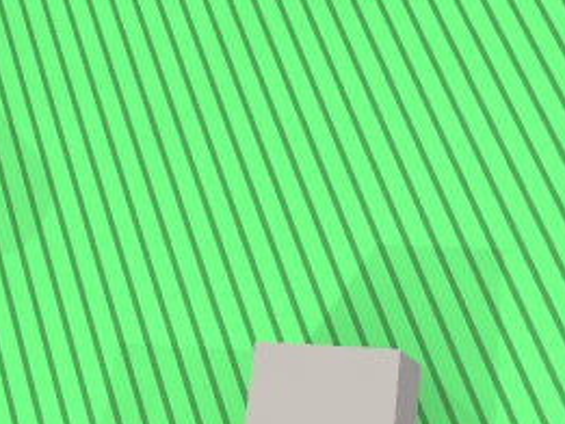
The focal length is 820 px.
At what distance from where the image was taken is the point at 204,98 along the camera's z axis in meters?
0.31

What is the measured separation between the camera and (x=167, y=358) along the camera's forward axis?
28.1cm

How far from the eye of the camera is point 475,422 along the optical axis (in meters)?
0.24

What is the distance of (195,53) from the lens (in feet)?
1.03

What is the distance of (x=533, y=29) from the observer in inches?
10.84
